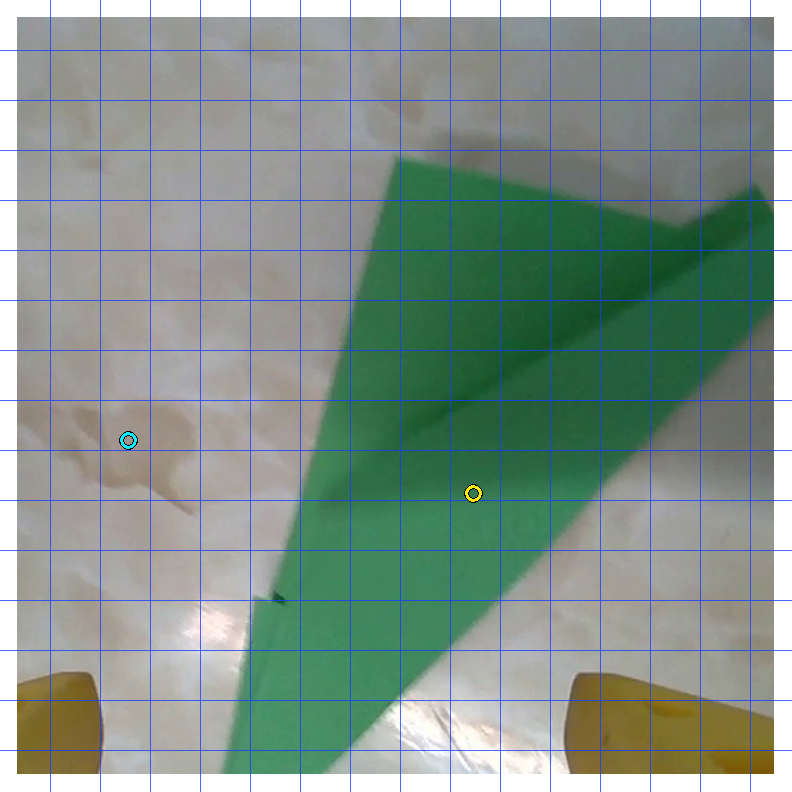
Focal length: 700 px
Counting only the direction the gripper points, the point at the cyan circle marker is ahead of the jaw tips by 10.3 cm.
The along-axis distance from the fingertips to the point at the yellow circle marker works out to 5.2 cm.
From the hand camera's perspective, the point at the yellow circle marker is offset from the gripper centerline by 0.4 cm up.
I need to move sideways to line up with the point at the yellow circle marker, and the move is 2.8 cm to the right.
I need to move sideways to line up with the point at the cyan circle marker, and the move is 5.5 cm to the left.
